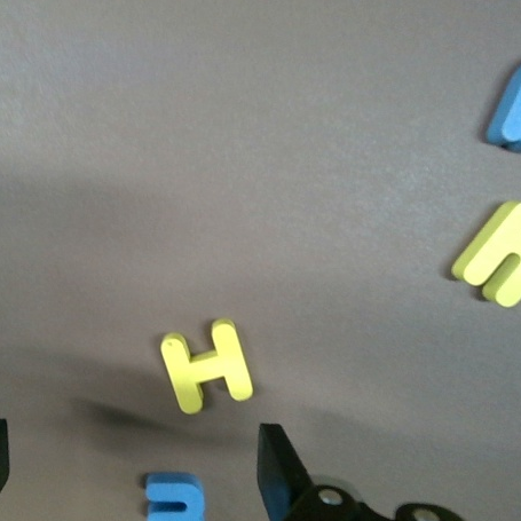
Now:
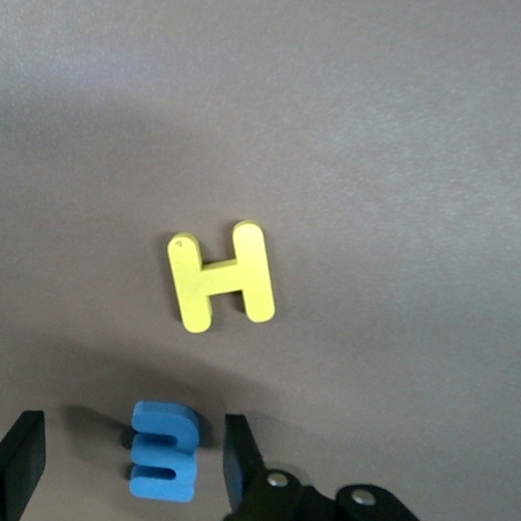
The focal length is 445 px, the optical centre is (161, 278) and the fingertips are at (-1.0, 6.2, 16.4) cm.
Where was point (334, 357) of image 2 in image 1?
[307, 421]
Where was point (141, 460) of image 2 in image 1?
out of view
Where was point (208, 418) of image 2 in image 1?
[211, 484]
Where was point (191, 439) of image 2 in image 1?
[198, 504]
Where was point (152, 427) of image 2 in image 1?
[164, 496]
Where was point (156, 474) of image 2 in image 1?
out of view
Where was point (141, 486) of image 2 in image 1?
out of view
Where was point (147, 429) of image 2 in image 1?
[159, 498]
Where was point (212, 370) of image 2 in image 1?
[208, 443]
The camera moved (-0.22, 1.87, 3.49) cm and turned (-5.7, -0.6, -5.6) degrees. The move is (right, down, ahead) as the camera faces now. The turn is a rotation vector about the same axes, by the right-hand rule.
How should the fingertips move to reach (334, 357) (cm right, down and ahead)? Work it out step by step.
Match in image 1: (307, 421)
Lens distortion: small
Corrected for the turn = (307, 421) rotated by (5.7, 0.6, 5.6) degrees = (296, 387)
Parallax in x = 296 - 334 = -38 px
Pixels from centre = 296 - 161 = 135 px
Depth = (focal length * move right - pixels from centre * move ahead) / parallax = (445 * (-0.22) - 135 * 3.49) / (-38) = (-97.9 - 471.15) / (-38) = -569.05 / (-38) = 15.0 cm
Right of the camera = (x - centre x) * depth / focal length = (334 - 161) * 15.0 / 445 = 5.8 cm
Down from the camera = (y - centre y) * depth / focal length = (357 - 278) * 15.0 / 445 = 2.7 cm
From the fingertips = (right, down, depth) - fingertips = (5.8, 2.7, 15.0) - (-1.0, 6.2, 16.4) = (6.8, -3.5, -1.4) cm
Is that point where the fingertips would close? no
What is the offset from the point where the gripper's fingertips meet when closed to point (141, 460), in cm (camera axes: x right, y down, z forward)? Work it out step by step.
Match in image 1: out of view, so can't triangulate
Depth by eye: about 15.4 cm
Right of the camera = (x - centre x) * depth / focal length = (141 - 161) * 15.4 / 445 = -0.7 cm
Down from the camera = (y - centre y) * depth / focal length = (460 - 278) * 15.4 / 445 = 6.3 cm
From the fingertips = (right, down, depth) - fingertips = (-0.7, 6.3, 15.4) - (-1.0, 6.2, 16.4) = (0.3, 0.1, -1.0) cm
Is that point where the fingertips would close? yes
